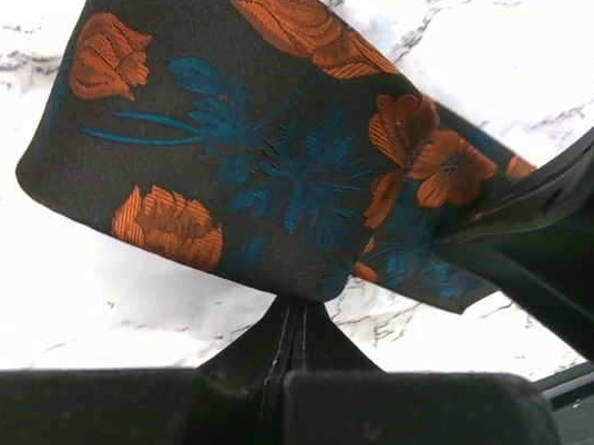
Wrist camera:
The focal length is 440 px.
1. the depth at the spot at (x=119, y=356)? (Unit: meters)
approx. 0.161 meters
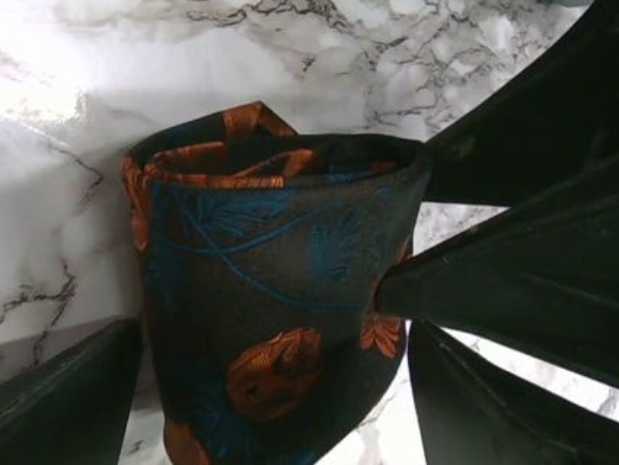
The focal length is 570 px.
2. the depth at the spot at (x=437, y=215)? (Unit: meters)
approx. 0.262 meters
